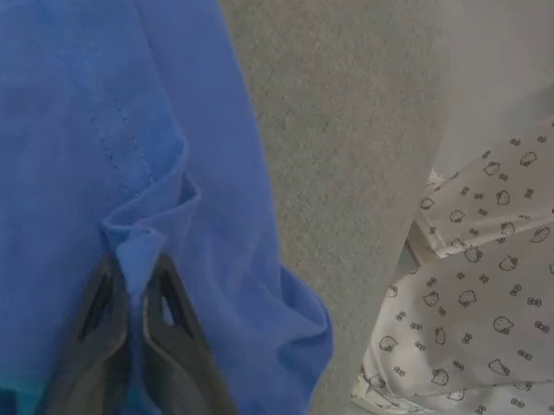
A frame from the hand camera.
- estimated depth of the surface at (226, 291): 127 millimetres.
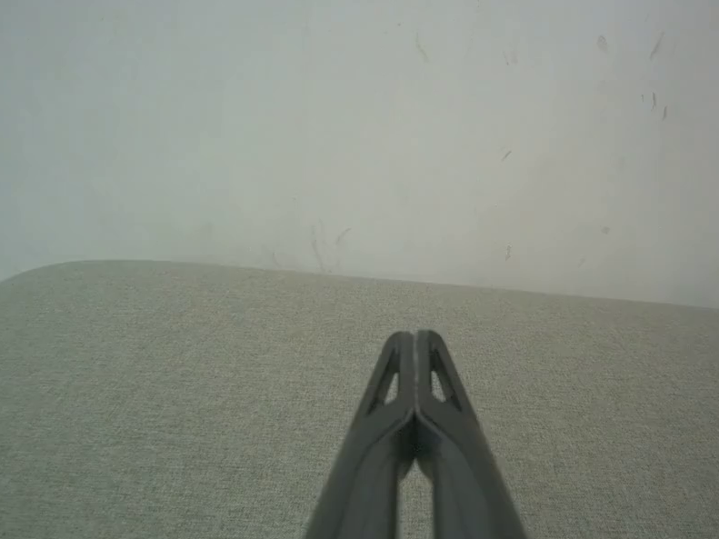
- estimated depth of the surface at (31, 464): 256 millimetres.
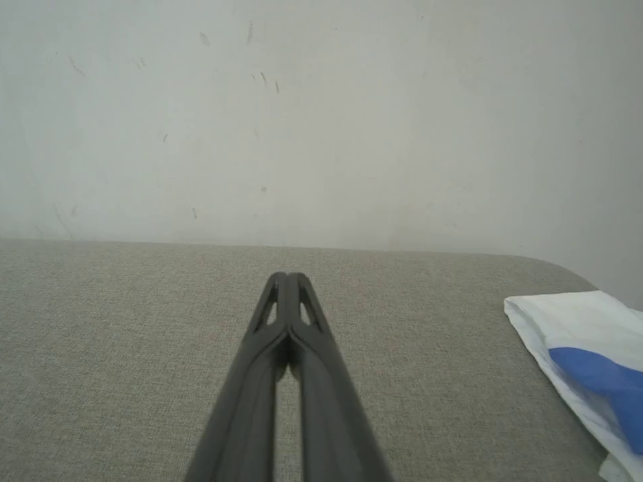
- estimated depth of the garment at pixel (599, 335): 281 millimetres.
